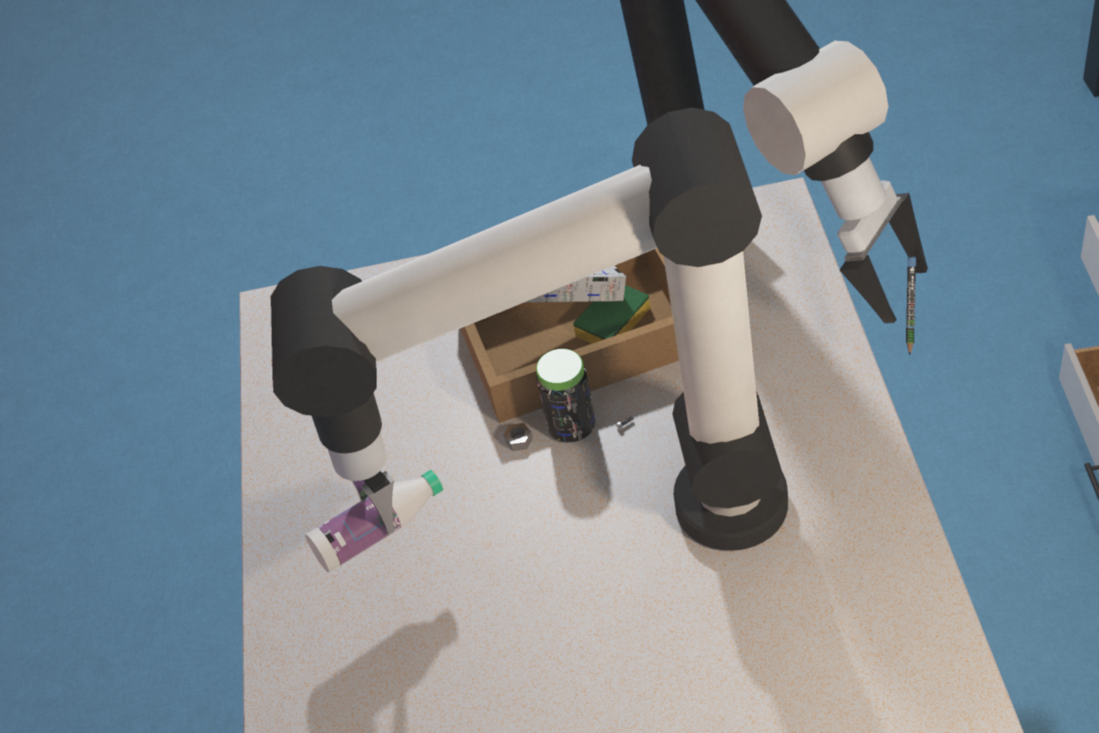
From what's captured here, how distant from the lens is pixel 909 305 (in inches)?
71.30

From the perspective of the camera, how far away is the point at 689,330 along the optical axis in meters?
1.615

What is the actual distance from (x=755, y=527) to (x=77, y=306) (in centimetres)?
224.4

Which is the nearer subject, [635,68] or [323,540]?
[323,540]

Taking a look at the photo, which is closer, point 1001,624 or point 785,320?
point 785,320

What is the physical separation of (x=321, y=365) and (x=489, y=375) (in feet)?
1.633

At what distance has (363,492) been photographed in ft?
5.975

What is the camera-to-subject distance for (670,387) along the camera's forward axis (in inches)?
80.54

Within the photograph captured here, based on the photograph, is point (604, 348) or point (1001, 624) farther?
point (1001, 624)

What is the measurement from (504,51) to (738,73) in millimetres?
633

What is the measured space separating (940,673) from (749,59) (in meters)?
0.719

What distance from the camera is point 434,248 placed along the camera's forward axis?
11.648 feet

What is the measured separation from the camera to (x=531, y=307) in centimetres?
217.7

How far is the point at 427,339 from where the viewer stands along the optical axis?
1.555 m

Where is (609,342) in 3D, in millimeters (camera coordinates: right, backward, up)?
(79, -2014, 32)

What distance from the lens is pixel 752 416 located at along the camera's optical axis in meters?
1.737

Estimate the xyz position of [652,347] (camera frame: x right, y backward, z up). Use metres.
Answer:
(0.137, -2.038, 0.026)
